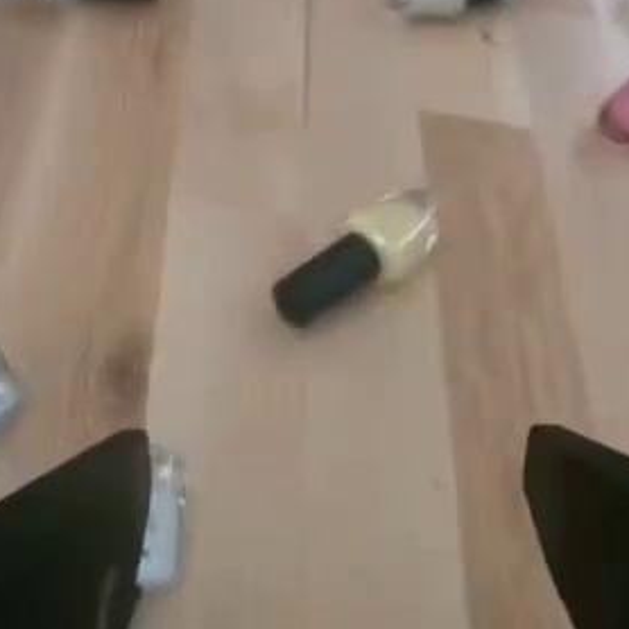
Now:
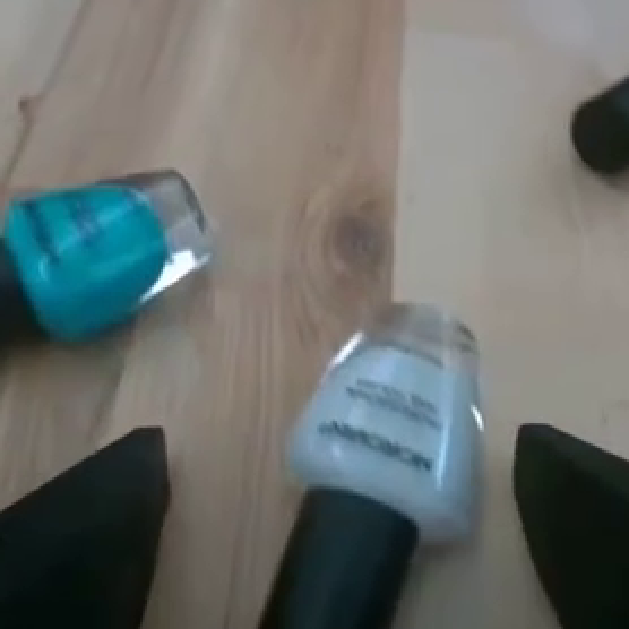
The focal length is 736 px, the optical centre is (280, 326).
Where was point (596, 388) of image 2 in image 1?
[268, 480]
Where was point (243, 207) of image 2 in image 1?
[44, 351]
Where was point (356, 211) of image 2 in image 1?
[123, 354]
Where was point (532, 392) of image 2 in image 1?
[229, 484]
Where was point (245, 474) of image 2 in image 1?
hidden
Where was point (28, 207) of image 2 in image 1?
out of view
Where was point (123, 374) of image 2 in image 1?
out of view
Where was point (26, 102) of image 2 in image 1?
out of view
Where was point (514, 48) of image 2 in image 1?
[248, 216]
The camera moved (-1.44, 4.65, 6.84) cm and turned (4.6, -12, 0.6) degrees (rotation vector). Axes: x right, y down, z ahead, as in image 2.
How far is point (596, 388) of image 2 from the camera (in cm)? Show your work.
Same point in image 1: (268, 480)
Lens distortion: small
Without the rotation = (268, 480) rotated by (-4.6, 12, -0.6) degrees = (427, 546)
Disparity in x = 427 − 596 = -169 px
Pixels from centre = 427 − 280 = 147 px
Depth = (focal length × move right − pixels from centre × move ahead) ÷ disparity = (736 × (-1.44) − 147 × 6.84) ÷ (-169) = (-1059.84 − 1005.48) ÷ (-169) = -2065.32 ÷ (-169) = 12.2 cm
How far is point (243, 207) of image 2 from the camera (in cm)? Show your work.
Same point in image 1: (44, 351)
Lens distortion: small
Without the rotation = (44, 351) rotated by (-4.6, 12, -0.6) degrees = (205, 410)
Disparity in y = 410 − 207 = 203 px
Pixels from centre = 410 − 326 = 84 px
Depth = (focal length × move down − pixels from centre × move ahead) ÷ disparity = (736 × 4.65 − 84 × 6.84) ÷ 203 = (3422.4 − 574.56) ÷ 203 = 2847.84 ÷ 203 = 14.0 cm
